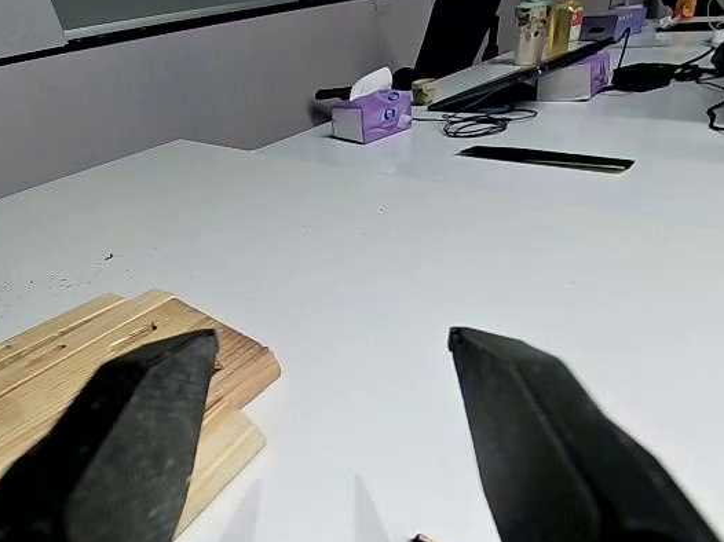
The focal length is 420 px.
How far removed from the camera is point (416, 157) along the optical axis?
66.4cm

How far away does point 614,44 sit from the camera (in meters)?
0.881

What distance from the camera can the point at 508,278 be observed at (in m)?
0.357

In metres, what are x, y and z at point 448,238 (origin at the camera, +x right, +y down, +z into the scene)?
(0.086, -0.032, 0.431)

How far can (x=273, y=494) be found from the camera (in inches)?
8.30

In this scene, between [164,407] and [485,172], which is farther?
[485,172]

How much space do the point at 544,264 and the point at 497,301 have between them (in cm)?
6.8

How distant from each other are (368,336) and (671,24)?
1.584m

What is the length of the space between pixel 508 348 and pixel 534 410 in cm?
1.9

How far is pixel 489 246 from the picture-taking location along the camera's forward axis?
0.404m

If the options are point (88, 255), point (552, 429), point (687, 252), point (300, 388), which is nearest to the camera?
point (552, 429)

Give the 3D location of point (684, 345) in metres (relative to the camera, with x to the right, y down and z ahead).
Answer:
(0.203, 0.048, 0.268)

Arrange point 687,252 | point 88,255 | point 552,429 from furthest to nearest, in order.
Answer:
point 88,255, point 687,252, point 552,429

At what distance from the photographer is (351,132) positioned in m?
0.785

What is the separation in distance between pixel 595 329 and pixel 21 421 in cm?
38.0

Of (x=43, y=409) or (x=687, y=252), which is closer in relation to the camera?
(x=43, y=409)

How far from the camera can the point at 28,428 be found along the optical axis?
0.241 meters

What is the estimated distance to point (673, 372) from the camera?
0.251 metres

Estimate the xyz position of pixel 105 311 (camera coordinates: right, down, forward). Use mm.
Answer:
(-216, 34, 344)

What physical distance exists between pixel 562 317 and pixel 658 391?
0.260ft

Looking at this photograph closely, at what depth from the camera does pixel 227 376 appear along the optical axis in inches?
10.28

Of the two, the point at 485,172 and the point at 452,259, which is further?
the point at 485,172

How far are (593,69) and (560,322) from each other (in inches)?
27.17
